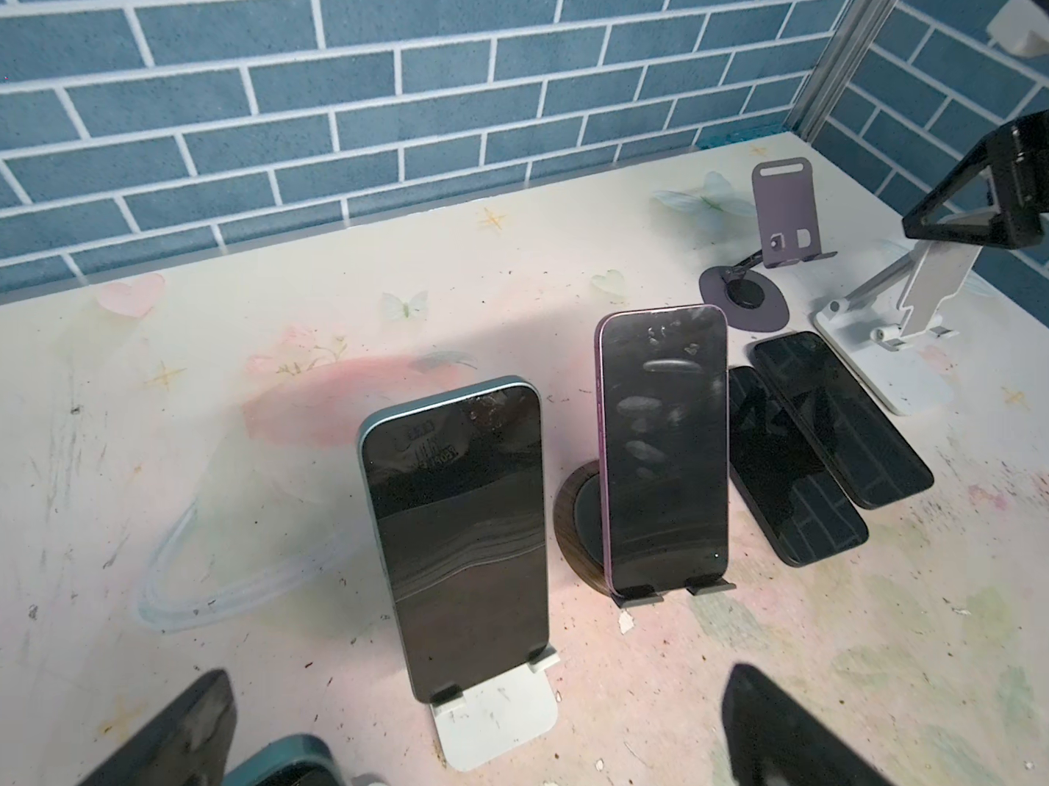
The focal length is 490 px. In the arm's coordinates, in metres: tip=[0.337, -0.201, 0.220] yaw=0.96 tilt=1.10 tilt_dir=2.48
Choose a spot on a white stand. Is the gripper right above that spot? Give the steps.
White stand: pixel (494, 718)
Where the gripper would land: (441, 740)
Error right in the image ~ 0.028 m
Error up in the image ~ 0.009 m
Image right, in the arm's axes = (cos(yaw), sin(yaw)) = (cos(0.96), sin(0.96)) = (0.574, 0.819)
Image up, in the arm's axes = (-sin(yaw), cos(yaw)) = (-0.819, 0.574)
Move = error right * image right + error up * image up = 0.028 * (0.574, 0.819) + 0.009 * (-0.819, 0.574) = (0.009, 0.028) m
Target = tip + move = (0.337, -0.201) + (0.009, 0.028) = (0.346, -0.173) m
Length of the move = sqrt(0.009**2 + 0.028**2) = 0.029 m
Lined up (within 0.02 m)? 0.029 >= 0.02, so no
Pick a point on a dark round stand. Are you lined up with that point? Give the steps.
Dark round stand: pixel (578, 524)
Where the gripper would land: (441, 740)
Error right in the image ~ 0.085 m
Error up in the image ~ 0.109 m
Image right, in the arm's axes = (cos(yaw), sin(yaw)) = (cos(0.96), sin(0.96)) = (0.574, 0.819)
Image up, in the arm's axes = (-sin(yaw), cos(yaw)) = (-0.819, 0.574)
Move = error right * image right + error up * image up = 0.085 * (0.574, 0.819) + 0.109 * (-0.819, 0.574) = (-0.040, 0.132) m
Target = tip + move = (0.337, -0.201) + (-0.040, 0.132) = (0.297, -0.069) m
Length of the move = sqrt((-0.040)**2 + 0.132**2) = 0.138 m
Lined up (within 0.02 m)? 0.138 >= 0.02, so no
